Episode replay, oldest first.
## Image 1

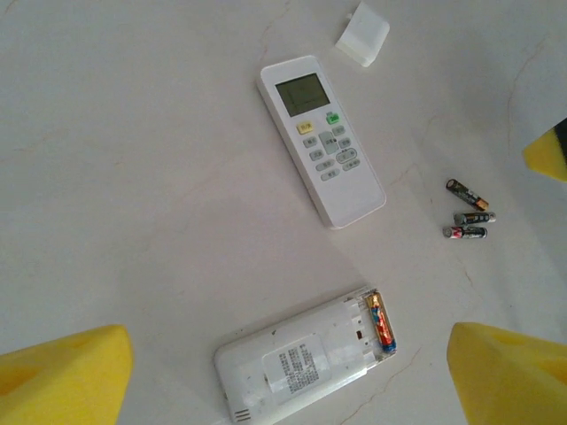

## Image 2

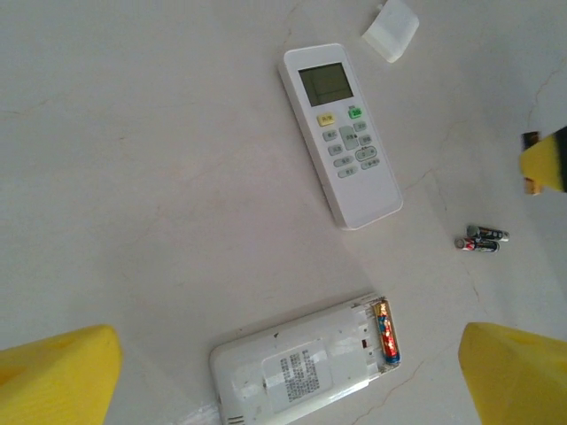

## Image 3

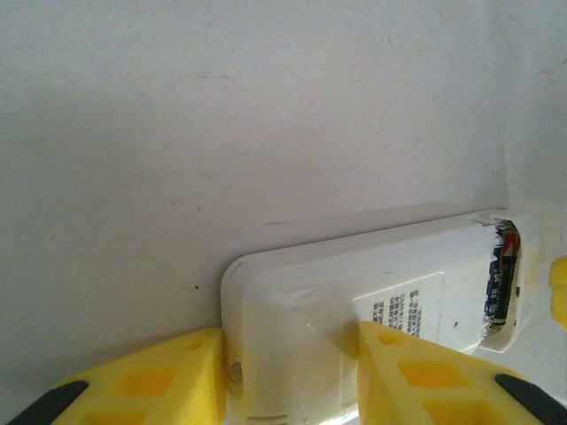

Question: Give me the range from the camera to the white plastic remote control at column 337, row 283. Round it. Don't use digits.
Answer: Three inches.

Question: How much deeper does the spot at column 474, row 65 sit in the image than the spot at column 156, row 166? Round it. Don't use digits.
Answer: Two inches.

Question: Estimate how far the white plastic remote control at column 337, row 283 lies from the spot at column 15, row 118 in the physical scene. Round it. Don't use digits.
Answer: Three inches.

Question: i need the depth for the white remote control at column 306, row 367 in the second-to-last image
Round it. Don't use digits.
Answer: Eight inches.

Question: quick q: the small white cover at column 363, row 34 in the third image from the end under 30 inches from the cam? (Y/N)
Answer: Y.

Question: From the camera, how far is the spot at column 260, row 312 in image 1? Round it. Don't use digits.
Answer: Nine inches.

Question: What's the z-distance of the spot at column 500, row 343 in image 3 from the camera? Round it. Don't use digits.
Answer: Six inches.

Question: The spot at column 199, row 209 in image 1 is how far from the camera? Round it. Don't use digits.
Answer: Nine inches.

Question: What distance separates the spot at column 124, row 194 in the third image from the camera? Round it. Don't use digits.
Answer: Three inches.

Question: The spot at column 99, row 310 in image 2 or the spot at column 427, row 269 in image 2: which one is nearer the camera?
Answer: The spot at column 99, row 310 in image 2.

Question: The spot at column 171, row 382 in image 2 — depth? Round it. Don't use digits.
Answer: Eight inches.

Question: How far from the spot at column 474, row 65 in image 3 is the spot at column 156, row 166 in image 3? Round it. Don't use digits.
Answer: Five inches.

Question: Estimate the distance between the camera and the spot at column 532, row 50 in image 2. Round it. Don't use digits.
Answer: Fifteen inches.

